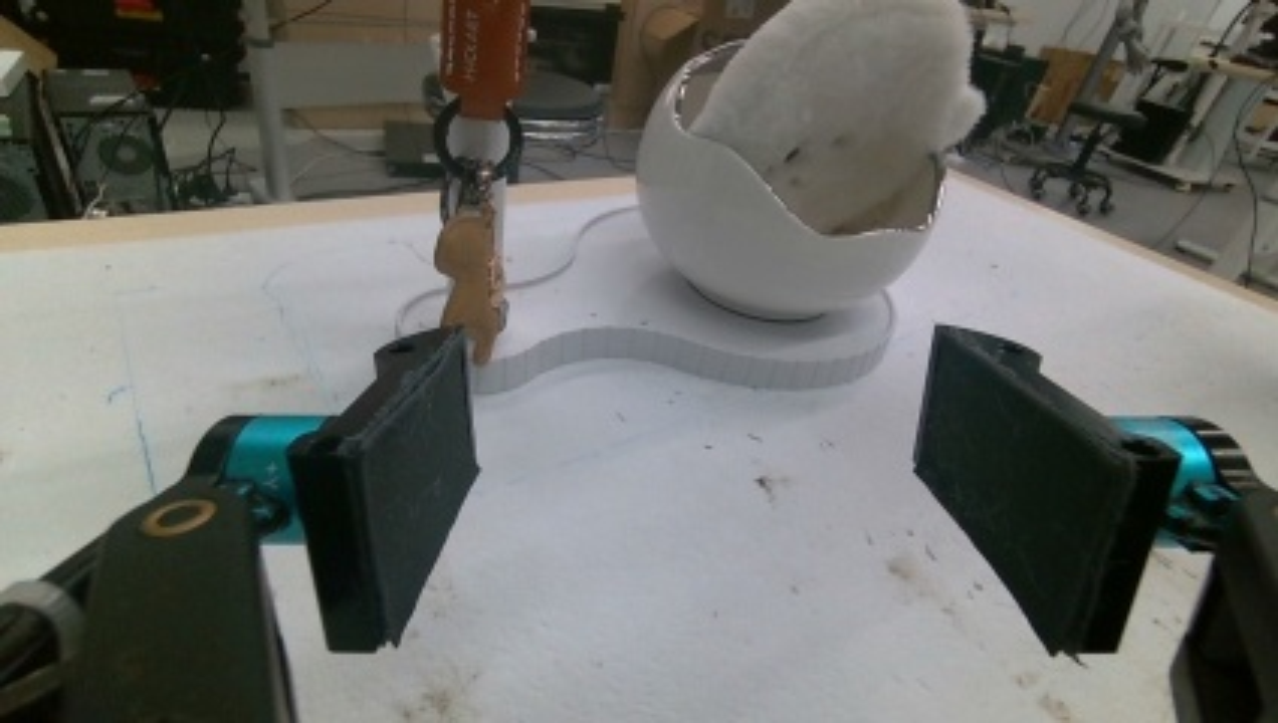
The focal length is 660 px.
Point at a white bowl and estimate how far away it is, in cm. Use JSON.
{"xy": [773, 269], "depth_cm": 26.5}
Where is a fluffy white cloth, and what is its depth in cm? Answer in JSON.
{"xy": [845, 97], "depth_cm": 25.1}
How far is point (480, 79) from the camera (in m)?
0.207
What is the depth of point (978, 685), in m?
0.181
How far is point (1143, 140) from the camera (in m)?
3.406
